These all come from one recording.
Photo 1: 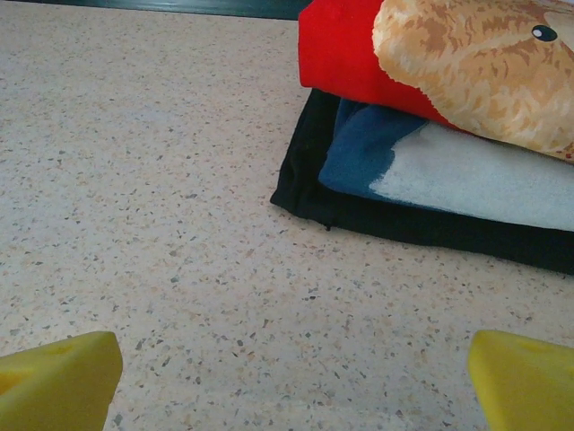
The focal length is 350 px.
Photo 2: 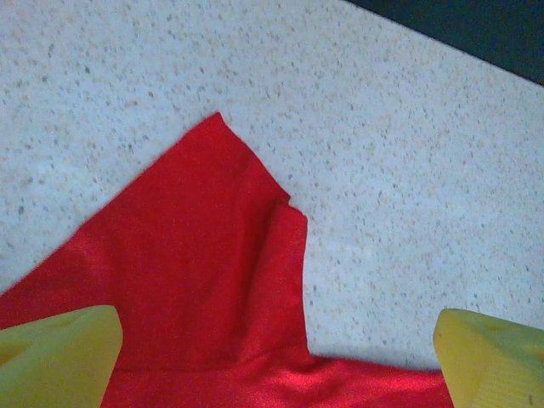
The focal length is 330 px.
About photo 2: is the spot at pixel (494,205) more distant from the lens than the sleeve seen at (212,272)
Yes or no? Yes
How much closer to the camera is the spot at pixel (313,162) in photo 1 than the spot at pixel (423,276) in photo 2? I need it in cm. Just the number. 7.9
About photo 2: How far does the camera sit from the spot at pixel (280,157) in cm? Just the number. 26.9
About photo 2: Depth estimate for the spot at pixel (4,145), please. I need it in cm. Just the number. 21.0
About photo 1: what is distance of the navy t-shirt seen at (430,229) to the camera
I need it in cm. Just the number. 20.2
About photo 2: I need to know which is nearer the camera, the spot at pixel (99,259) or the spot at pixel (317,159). spot at pixel (99,259)
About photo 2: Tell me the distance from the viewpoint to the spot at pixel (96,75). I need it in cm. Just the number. 23.3
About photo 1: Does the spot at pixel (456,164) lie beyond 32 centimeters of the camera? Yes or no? No
